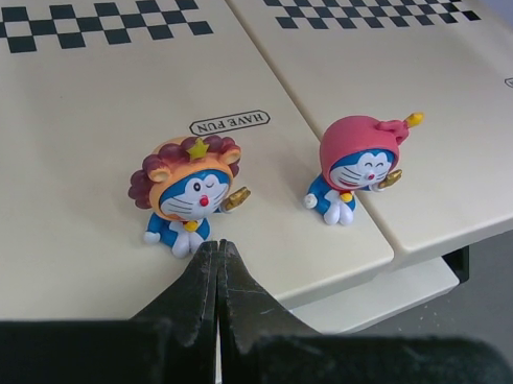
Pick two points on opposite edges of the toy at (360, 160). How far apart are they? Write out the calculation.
Physical size ≈ 4.5 cm
Opposite edges: (336, 223), (376, 120)
Size in the image = √((376 - 336)² + (223 - 120)²) = 110 px
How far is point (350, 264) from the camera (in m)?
0.16
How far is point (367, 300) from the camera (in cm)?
38.8
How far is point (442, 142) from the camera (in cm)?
22.2
